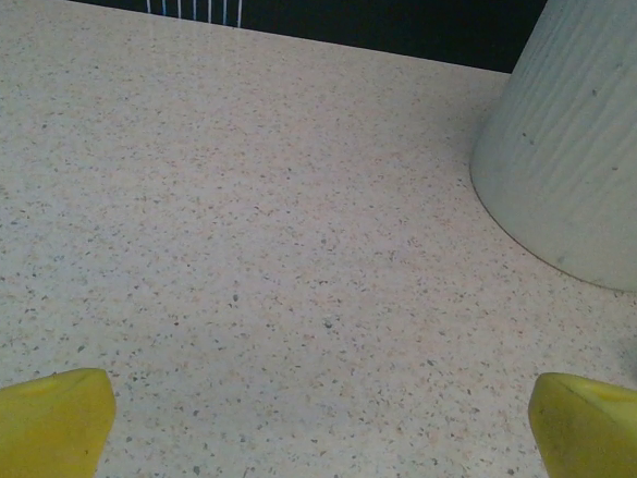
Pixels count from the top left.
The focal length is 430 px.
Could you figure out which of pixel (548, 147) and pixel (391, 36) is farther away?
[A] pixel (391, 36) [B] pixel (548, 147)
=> [A] pixel (391, 36)
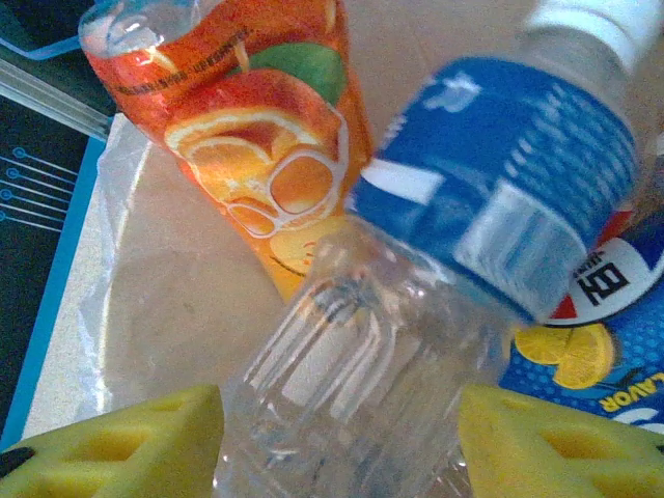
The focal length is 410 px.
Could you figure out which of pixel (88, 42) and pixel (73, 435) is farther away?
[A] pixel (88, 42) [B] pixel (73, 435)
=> [A] pixel (88, 42)
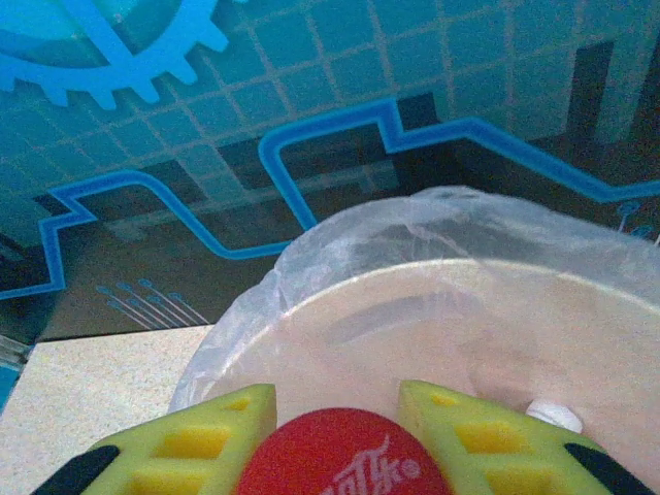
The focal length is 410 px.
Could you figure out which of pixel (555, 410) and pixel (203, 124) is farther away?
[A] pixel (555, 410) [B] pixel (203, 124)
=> [B] pixel (203, 124)
